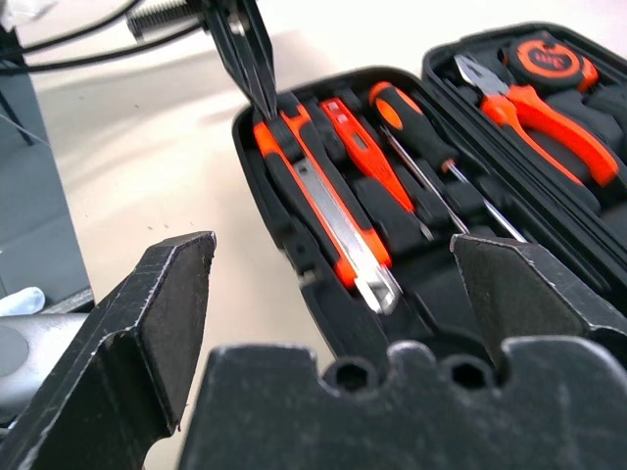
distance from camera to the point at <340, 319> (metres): 0.178
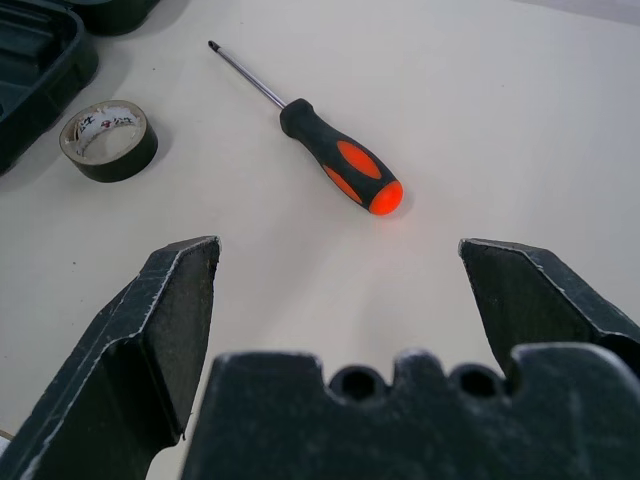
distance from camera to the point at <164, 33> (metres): 0.302
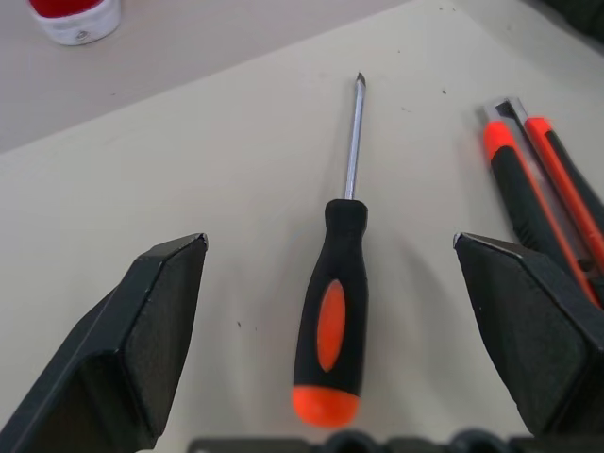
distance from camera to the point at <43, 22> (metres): 0.238
